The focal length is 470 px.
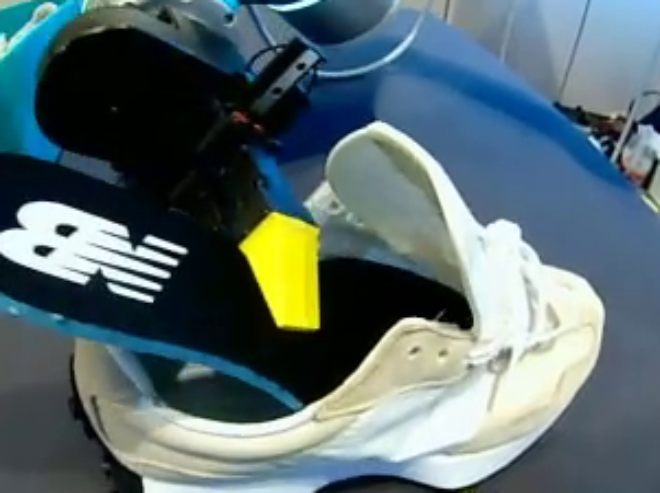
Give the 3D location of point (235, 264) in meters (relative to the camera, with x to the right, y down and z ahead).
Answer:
(-0.032, 0.006, 0.155)

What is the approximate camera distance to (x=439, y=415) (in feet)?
0.596

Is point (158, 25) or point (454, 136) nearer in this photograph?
point (158, 25)

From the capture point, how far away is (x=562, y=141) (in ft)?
1.743

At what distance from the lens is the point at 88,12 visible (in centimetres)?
16.1

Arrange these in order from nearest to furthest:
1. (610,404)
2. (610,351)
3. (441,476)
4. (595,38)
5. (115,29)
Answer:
(115,29), (441,476), (610,404), (610,351), (595,38)

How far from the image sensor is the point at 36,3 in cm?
52.5

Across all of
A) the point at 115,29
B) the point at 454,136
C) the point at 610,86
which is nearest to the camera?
the point at 115,29

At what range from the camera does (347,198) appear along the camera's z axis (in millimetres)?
180

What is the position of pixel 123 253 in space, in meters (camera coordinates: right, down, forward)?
(-0.056, 0.000, 0.118)

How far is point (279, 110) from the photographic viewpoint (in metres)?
0.199

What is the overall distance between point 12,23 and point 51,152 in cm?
35.8

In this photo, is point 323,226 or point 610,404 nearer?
point 323,226

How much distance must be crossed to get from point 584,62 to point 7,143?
277.3 cm

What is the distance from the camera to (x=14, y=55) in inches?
12.15

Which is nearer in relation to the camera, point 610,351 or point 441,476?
point 441,476

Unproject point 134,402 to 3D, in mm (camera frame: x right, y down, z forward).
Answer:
(-65, 51, 139)

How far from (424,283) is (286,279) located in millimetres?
73

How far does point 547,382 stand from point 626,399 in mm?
119

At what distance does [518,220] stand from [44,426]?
1.302 ft

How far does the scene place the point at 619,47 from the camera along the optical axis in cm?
215.5

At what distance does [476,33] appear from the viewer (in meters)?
2.107

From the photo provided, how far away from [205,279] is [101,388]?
0.179ft
